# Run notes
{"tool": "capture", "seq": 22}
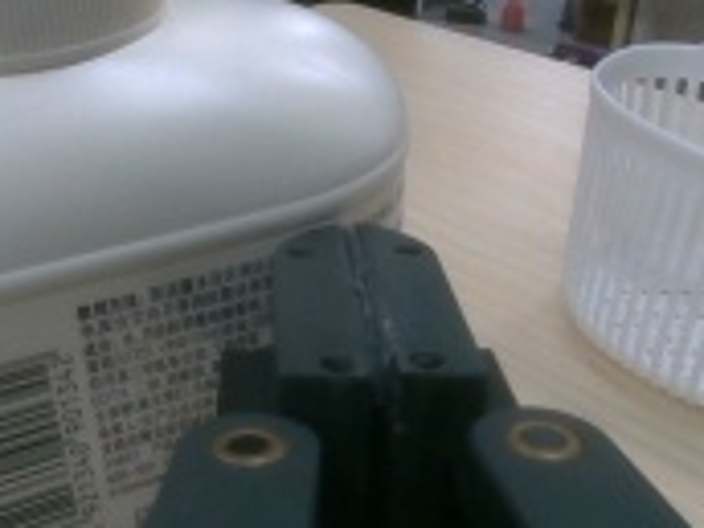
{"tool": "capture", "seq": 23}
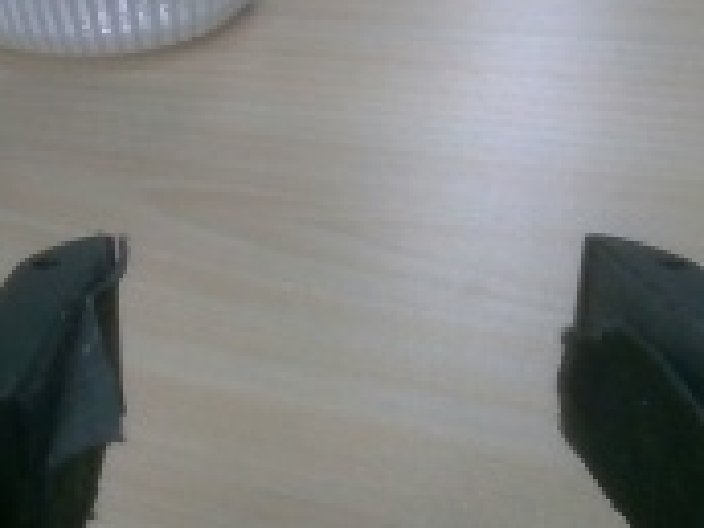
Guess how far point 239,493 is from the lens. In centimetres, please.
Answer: 16.9 cm
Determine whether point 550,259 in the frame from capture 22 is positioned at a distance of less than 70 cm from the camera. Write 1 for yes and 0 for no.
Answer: 1
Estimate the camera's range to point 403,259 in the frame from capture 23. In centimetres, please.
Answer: 22.3 cm
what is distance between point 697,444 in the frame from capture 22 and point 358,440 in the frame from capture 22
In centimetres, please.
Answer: 26.2 cm
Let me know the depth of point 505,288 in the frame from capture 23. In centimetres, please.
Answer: 21.3 cm
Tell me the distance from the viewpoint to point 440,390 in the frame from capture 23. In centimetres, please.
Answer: 18.8 cm
